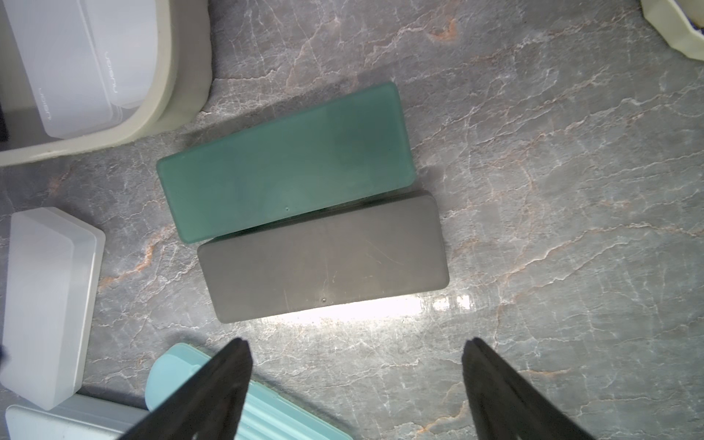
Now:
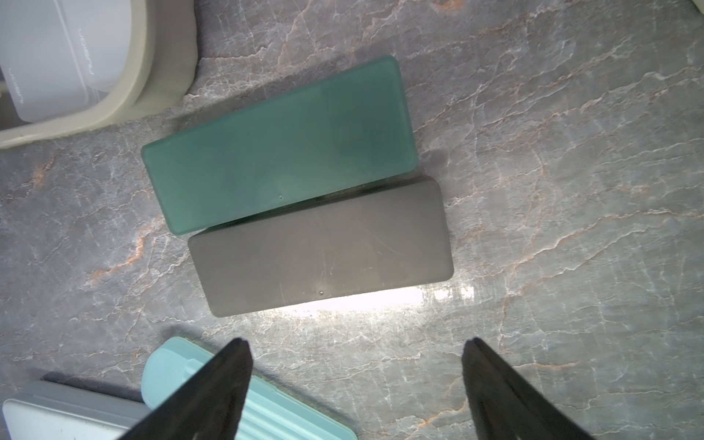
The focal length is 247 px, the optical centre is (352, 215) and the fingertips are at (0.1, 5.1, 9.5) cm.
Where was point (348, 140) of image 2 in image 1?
[350, 157]
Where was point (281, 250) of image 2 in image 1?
[286, 259]
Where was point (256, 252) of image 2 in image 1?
[262, 261]
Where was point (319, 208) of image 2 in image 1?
[323, 220]
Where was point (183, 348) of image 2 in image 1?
[188, 354]
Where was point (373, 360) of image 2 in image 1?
[373, 366]
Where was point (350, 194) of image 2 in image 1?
[352, 207]
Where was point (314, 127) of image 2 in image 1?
[319, 144]
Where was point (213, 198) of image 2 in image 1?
[222, 209]
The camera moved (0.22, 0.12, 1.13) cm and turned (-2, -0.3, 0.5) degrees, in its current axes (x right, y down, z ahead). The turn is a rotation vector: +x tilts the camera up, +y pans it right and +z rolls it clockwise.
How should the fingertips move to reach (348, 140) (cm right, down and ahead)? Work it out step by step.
In image 1: (350, 157)
Lens distortion: small
With the camera's turn undone = (350, 157) rotated by (2, 0.3, -0.5) degrees = (351, 148)
Shift in y = 148 - 140 = 8 px, too small to triangulate
Depth by eye ≈ 15.8 cm
Right of the camera ≈ -0.2 cm
Down from the camera ≈ -4.4 cm
From the fingertips = (right, down, depth) - fingertips = (-0.2, -4.4, 15.8) - (0.1, 5.1, 9.5) = (-0.3, -9.5, 6.3) cm
Between the fingers? no
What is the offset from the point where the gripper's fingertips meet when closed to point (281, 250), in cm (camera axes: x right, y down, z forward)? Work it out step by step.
In image 1: (286, 259)
Lens distortion: small
With the camera's turn undone = (286, 259) rotated by (2, 0.3, -0.5) degrees = (288, 251)
Shift in x = 288 - 281 = 7 px, too small to triangulate
Depth by eye ≈ 18.0 cm
Right of the camera ≈ -5.2 cm
Down from the camera ≈ 2.4 cm
From the fingertips = (right, down, depth) - fingertips = (-5.2, 2.4, 18.0) - (0.1, 5.1, 9.5) = (-5.3, -2.7, 8.5) cm
Between the fingers? no
